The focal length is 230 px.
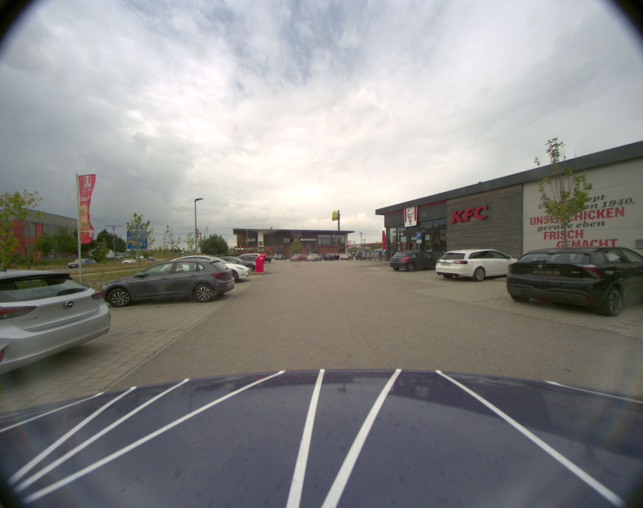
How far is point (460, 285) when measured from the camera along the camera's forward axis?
10.1 meters

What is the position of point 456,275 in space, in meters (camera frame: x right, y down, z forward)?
(6.00, 0.88, 10.16)

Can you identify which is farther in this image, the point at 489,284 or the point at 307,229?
the point at 307,229

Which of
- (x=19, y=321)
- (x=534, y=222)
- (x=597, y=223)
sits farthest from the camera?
(x=534, y=222)

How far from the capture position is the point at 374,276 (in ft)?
47.8

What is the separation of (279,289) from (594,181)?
1659cm

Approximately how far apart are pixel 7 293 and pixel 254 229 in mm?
69262

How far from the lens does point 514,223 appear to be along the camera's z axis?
14.6m

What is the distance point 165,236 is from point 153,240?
6.62 metres

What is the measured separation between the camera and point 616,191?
35.1 feet

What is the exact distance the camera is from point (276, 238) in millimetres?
73666

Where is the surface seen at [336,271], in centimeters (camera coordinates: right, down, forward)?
(111, 123, 1836)

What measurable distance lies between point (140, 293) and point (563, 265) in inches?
460

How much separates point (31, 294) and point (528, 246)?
793 inches

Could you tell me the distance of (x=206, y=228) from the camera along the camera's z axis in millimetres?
36381

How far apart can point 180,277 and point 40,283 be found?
3888 millimetres

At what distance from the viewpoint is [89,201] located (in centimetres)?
1281

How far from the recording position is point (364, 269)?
19.8 m

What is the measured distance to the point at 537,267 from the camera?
537cm

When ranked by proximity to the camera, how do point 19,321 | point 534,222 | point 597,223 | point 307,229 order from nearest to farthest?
point 19,321
point 597,223
point 534,222
point 307,229

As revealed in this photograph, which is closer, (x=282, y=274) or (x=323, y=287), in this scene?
(x=323, y=287)

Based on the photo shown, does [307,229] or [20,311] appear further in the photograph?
[307,229]

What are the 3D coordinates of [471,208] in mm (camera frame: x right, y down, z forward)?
(11329, -3675, 17247)
